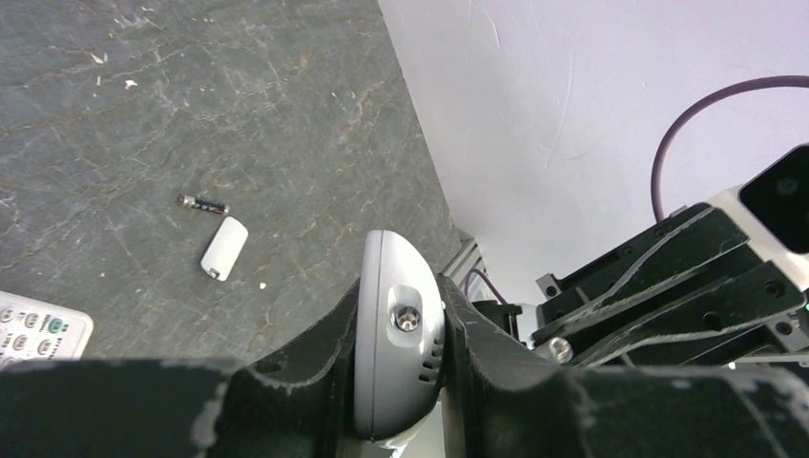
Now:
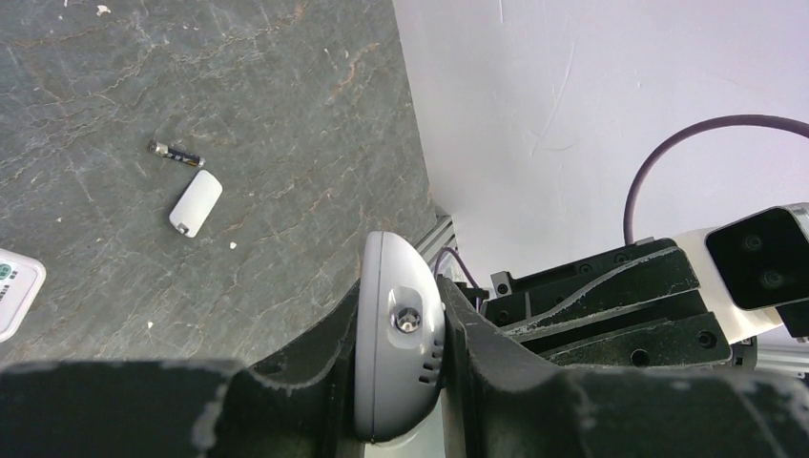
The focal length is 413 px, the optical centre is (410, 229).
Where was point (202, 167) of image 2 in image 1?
[228, 214]
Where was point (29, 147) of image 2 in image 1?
[73, 211]
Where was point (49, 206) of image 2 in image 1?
[93, 263]
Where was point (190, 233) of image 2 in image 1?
[221, 277]
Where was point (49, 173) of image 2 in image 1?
[91, 233]
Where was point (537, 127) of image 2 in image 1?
[548, 139]
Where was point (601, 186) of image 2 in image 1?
[622, 189]
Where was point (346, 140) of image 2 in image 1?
[362, 175]
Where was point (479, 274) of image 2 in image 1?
[510, 290]
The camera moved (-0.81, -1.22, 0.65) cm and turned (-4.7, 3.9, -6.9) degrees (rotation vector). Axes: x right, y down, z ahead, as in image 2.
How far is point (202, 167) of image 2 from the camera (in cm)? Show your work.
Match in image 1: (228, 214)
Lens distortion: small
Corrected for the turn = (228, 214) rotated by (4.7, -3.9, 6.9) degrees = (197, 154)
Parallax in y = 154 − 167 = -13 px
Pixels from centre = 154 − 229 = -75 px
Depth = (focal length × move down − pixels from centre × move ahead) / parallax = (413 × (-1.22) − (-75) × 0.65) / (-13) = (-503.86 − (-48.75)) / (-13) = -455.11 / (-13) = 35.0 cm
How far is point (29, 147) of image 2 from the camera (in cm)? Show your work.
Match in image 1: (73, 211)
Lens distortion: small
Corrected for the turn = (73, 211) rotated by (4.7, -3.9, 6.9) degrees = (26, 129)
Parallax in y = 129 − 147 = -18 px
Pixels from centre = 129 − 229 = -100 px
Depth = (focal length × move down − pixels from centre × move ahead) / parallax = (413 × (-1.22) − (-100) × 0.65) / (-18) = (-503.86 − (-65)) / (-18) = -438.86 / (-18) = 24.4 cm
